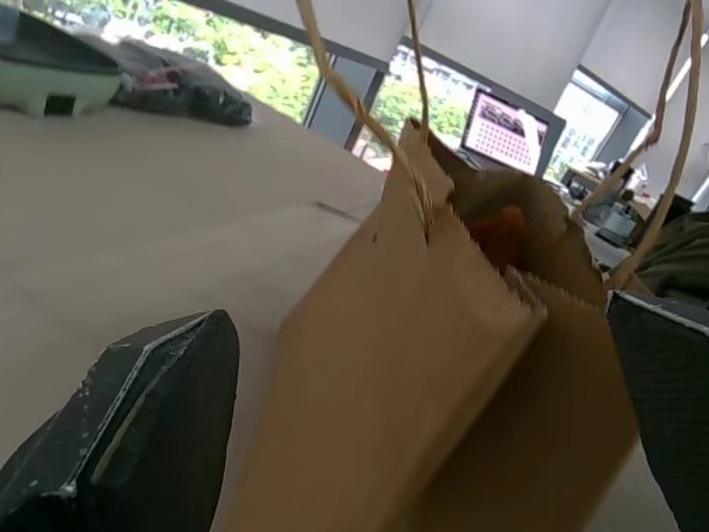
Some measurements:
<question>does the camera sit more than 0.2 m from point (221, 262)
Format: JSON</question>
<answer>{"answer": true}</answer>
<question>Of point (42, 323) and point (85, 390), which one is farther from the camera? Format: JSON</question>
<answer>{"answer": "point (42, 323)"}</answer>
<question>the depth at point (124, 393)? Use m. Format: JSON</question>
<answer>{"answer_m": 0.066}</answer>
